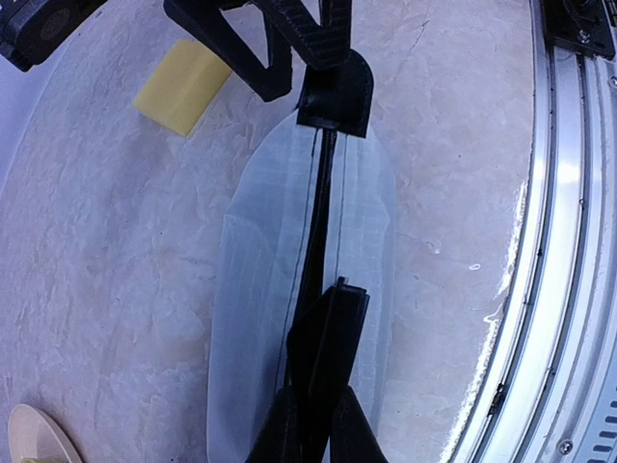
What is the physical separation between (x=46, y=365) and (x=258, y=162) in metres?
0.38

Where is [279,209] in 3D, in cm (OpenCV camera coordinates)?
(-1.3, -1.0, 14.5)

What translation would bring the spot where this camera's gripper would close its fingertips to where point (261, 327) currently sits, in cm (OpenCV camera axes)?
(-2.1, -1.1, 4.5)

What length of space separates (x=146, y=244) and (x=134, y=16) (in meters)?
0.37

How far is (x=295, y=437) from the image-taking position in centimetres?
6.8

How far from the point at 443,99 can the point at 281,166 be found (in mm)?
156

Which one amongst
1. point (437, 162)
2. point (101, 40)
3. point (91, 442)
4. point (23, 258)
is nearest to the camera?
point (437, 162)

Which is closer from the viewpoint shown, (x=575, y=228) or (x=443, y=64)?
(x=575, y=228)

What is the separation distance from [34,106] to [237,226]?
1.934 ft

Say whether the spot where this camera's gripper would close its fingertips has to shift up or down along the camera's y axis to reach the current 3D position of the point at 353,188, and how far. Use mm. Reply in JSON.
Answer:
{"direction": "up", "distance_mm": 69}

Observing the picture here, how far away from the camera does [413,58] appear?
241mm

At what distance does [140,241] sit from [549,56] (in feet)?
1.28

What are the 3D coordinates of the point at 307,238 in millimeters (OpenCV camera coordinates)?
(-1, 3, 140)

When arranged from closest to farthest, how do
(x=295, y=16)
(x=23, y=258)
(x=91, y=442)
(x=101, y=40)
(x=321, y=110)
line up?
1. (x=295, y=16)
2. (x=321, y=110)
3. (x=91, y=442)
4. (x=23, y=258)
5. (x=101, y=40)

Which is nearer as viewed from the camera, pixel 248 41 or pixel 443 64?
pixel 443 64

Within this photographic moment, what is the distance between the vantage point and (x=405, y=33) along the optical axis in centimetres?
24.8

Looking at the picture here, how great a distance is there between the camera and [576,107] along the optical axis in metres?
0.19

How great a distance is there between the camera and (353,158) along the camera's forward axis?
0.450 feet

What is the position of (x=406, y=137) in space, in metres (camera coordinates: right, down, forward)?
(0.069, -0.067, 0.229)

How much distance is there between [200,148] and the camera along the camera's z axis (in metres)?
0.28

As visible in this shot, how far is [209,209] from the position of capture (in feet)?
0.87

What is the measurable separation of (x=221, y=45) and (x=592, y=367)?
0.925 ft

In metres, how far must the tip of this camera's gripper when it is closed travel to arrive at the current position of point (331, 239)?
0.06

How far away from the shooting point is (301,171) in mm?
140

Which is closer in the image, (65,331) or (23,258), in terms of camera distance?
(65,331)

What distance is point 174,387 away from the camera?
24.2 centimetres

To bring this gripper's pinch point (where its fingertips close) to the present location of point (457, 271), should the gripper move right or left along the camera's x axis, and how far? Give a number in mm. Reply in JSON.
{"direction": "right", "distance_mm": 92}
